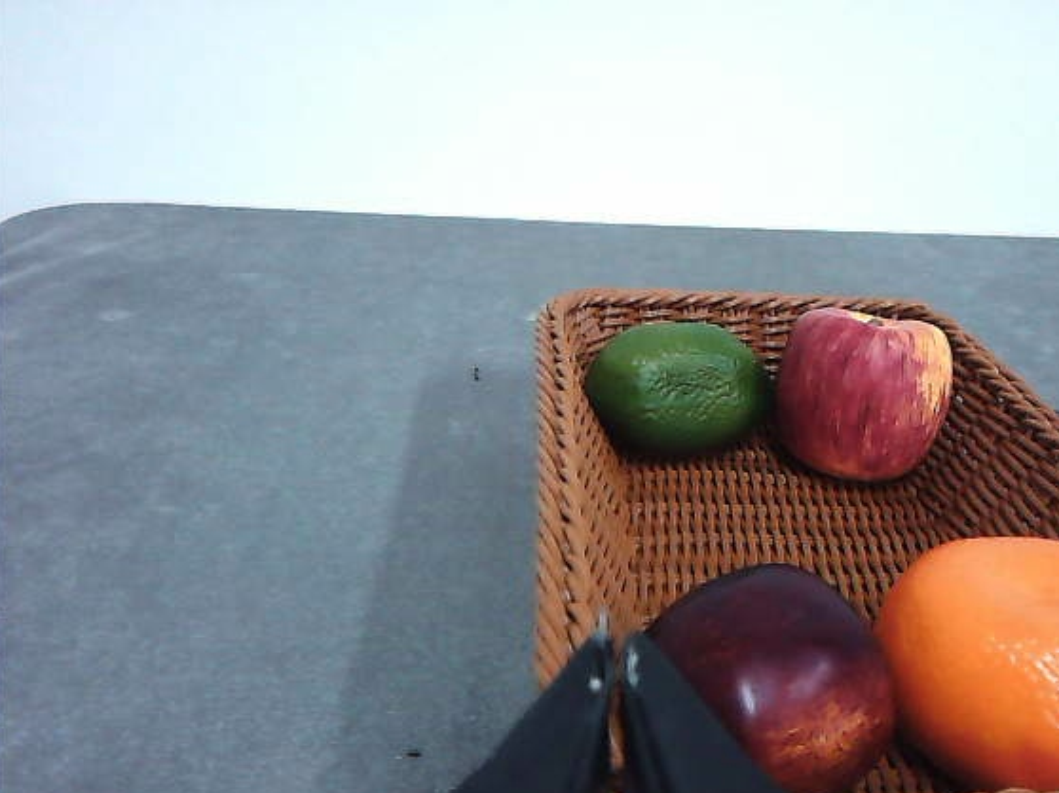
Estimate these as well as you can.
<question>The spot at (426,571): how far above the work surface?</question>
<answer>Its height is 0.0 inches.</answer>
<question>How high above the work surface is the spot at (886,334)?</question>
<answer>Its height is 3.3 inches.</answer>
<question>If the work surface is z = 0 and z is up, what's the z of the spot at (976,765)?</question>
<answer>It's 1.6 inches up.</answer>
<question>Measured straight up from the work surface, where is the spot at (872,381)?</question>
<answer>It's 2.7 inches up.</answer>
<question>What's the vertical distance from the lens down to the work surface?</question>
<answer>The camera is at 8.5 inches.</answer>
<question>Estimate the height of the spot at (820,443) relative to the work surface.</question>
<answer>It's 1.5 inches up.</answer>
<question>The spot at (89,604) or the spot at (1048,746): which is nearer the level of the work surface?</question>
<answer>The spot at (89,604) is lower.</answer>
